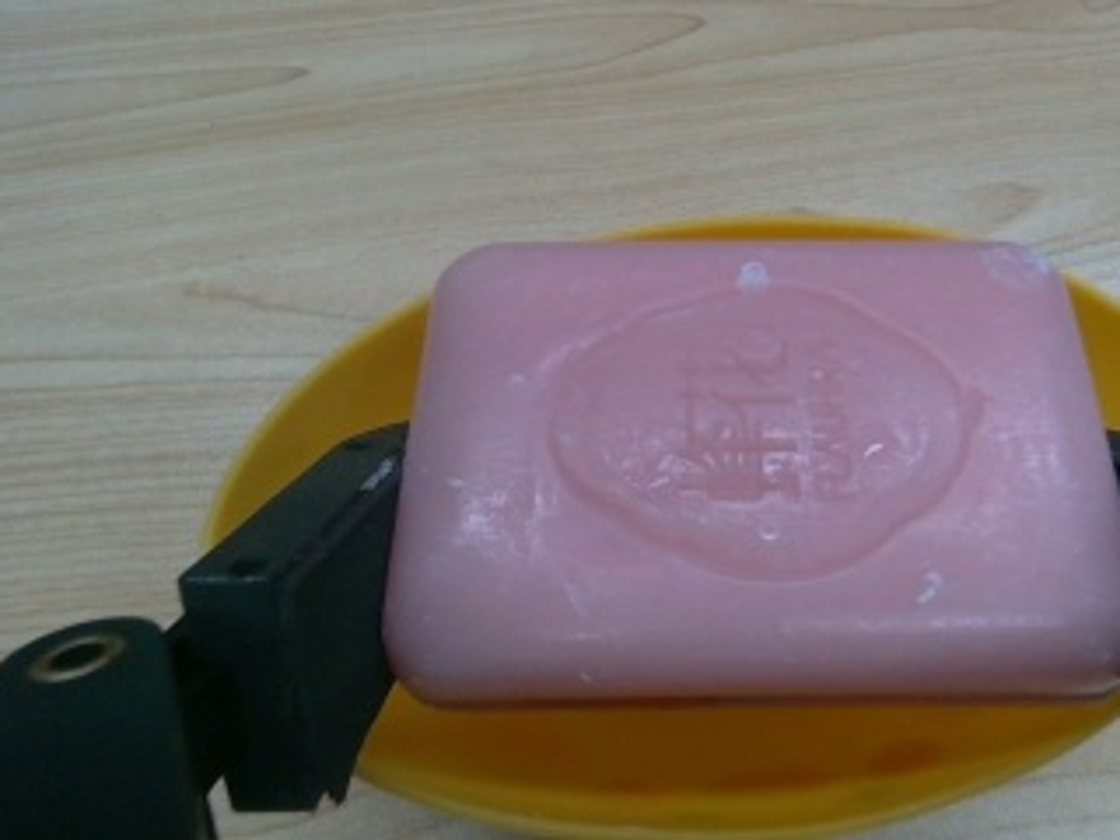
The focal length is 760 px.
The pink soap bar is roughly 5 cm across.
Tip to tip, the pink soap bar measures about 7 cm.
